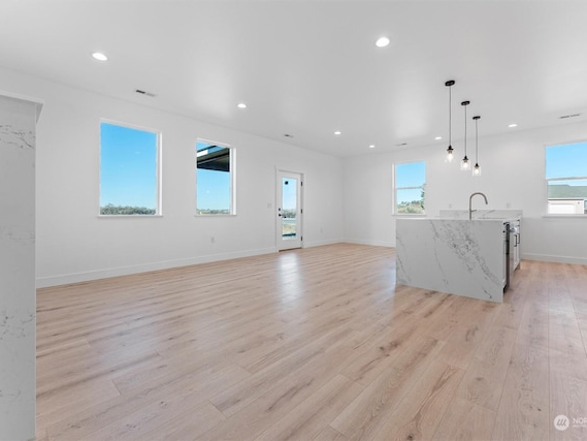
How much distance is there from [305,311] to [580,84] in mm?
4816

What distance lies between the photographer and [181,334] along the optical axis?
238 centimetres

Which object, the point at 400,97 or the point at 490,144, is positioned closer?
the point at 400,97

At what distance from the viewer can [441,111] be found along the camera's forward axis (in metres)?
4.88

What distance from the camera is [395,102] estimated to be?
14.9 ft

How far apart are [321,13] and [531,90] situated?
138 inches

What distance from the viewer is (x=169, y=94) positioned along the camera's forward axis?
4.33 m

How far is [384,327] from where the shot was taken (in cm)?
245

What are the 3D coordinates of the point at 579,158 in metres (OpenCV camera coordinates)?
(5.73, -1.24, 5.47)

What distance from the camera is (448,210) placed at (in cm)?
680

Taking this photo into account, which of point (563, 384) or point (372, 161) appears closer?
point (563, 384)

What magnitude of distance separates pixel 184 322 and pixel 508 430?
95.0 inches

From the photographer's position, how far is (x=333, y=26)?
8.79ft

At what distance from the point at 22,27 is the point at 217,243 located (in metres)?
4.03

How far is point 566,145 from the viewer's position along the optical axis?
5.59 meters

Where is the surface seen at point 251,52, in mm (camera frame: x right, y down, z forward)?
(-469, -1880, 3146)

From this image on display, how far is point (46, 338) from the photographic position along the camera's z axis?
2.31m

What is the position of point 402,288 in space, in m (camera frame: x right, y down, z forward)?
(1.46, 0.90, 3.69)

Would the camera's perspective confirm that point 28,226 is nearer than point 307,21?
Yes

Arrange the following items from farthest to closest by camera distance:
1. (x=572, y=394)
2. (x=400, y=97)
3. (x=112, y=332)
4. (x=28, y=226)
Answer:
(x=400, y=97) → (x=112, y=332) → (x=572, y=394) → (x=28, y=226)

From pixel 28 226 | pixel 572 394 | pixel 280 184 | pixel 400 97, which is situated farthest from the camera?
pixel 280 184

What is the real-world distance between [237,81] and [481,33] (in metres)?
2.85

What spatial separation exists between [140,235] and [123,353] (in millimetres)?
3147
